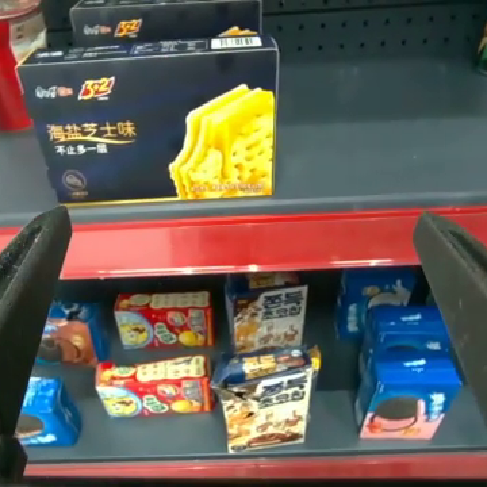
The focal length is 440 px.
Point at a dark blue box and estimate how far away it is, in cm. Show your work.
Position in the image: (154, 110)
Edges: (34, 127), (275, 114)
Apparent size = sqrt((275 - 34)^2 + (127 - 114)^2) = 241 px
Real size ≈ 15.4 cm
Distance from the camera = focal length * real size / apparent size = 440 * 15.4 / 241 = 28.1 cm
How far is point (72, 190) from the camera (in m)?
0.314
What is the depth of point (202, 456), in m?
0.564
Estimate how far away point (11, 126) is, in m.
0.412
